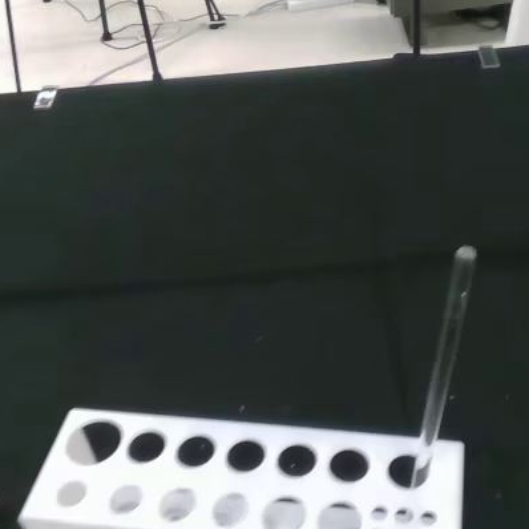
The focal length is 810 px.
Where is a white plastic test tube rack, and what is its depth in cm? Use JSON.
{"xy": [193, 495], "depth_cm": 43.4}
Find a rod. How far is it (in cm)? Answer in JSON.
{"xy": [467, 255], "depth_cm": 32.2}
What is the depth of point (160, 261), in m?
0.700
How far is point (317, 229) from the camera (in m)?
0.718
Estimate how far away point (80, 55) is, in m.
2.513
